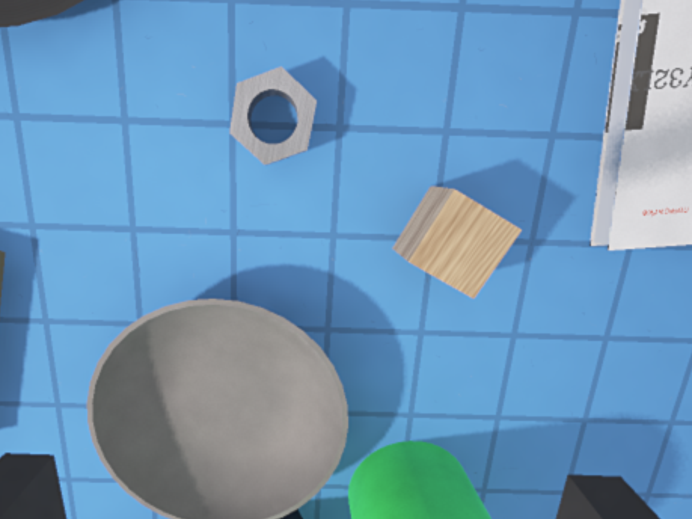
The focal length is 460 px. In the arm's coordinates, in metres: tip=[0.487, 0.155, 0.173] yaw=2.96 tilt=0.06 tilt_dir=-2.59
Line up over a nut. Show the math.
Nut: pixel (270, 89)
Going straight down, the gripper lands at: (297, 275)
Gap right in the picture ≈ -0.014 m
Gap up in the picture ≈ 0.094 m
Picture right, in the arm's axes = (cos(yaw), sin(yaw)) = (cos(2.96), sin(2.96)) = (-0.984, 0.181)
Picture up, in the arm's axes = (-sin(yaw), cos(yaw)) = (-0.181, -0.984)
Move = gap right · picture right + gap up · picture up = -0.014 · (-0.984, 0.181) + 0.094 · (-0.181, -0.984) = (-0.003, -0.095) m
Goal = tip + move = (0.487, 0.155) + (-0.003, -0.095) = (0.484, 0.060) m
Distance to move = √((-0.003)² + (-0.095)²) = 0.095 m
Lined up to begin with (within 0.02 m)? 0.095 ≥ 0.02, so no
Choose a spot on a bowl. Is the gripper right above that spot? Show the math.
Bowl: pixel (217, 414)
Going straight down, the gripper lands at: (297, 275)
Gap right in the picture ≈ -0.048 m
Gap up in the picture ≈ -0.089 m
Picture right, in the arm's axes = (cos(yaw), sin(yaw)) = (cos(2.96), sin(2.96)) = (-0.984, 0.181)
Picture up, in the arm's axes = (-sin(yaw), cos(yaw)) = (-0.181, -0.984)
Move = gap right · picture right + gap up · picture up = -0.048 · (-0.984, 0.181) + (-0.089) · (-0.181, -0.984) = (0.063, 0.079) m
Goal = tip + move = (0.487, 0.155) + (0.063, 0.079) = (0.550, 0.234) m
Distance to move = √(0.063² + 0.079²) = 0.101 m
Lined up (within 0.02 m)? 0.101 ≥ 0.02, so no
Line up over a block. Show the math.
Block: pixel (456, 239)
Going straight down, the gripper lands at: (297, 275)
Gap right in the picture ≈ 0.075 m
Gap up in the picture ≈ 0.028 m
Picture right, in the arm's axes = (cos(yaw), sin(yaw)) = (cos(2.96), sin(2.96)) = (-0.984, 0.181)
Picture up, in the arm's axes = (-sin(yaw), cos(yaw)) = (-0.181, -0.984)
Move = gap right · picture right + gap up · picture up = 0.075 · (-0.984, 0.181) + 0.028 · (-0.181, -0.984) = (-0.079, -0.014) m
Goal = tip + move = (0.487, 0.155) + (-0.079, -0.014) = (0.408, 0.141) m
Distance to move = √((-0.079)² + (-0.014)²) = 0.080 m
Lined up to begin with (within 0.02 m)? 0.080 ≥ 0.02, so no
